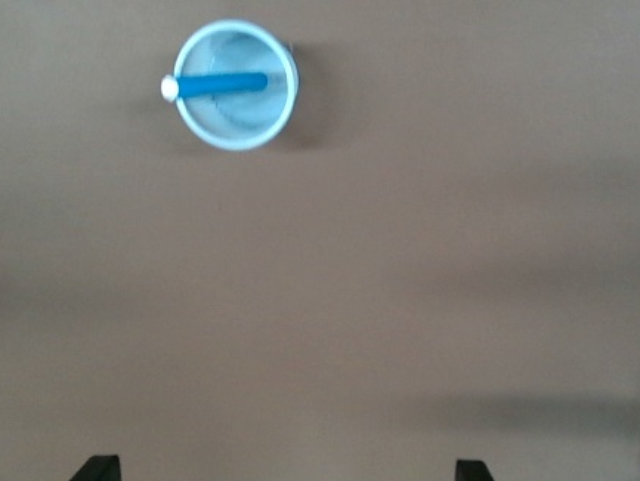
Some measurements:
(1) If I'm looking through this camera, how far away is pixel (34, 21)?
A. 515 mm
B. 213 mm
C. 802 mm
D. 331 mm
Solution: A.
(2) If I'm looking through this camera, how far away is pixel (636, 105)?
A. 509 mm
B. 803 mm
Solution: A.
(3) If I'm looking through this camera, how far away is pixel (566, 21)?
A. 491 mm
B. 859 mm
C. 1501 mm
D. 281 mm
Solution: A.
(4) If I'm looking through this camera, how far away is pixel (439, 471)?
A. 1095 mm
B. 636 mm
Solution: B.
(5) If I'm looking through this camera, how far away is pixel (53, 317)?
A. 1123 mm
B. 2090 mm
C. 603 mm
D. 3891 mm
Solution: C.
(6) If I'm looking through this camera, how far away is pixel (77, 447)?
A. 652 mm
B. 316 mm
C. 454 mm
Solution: A.
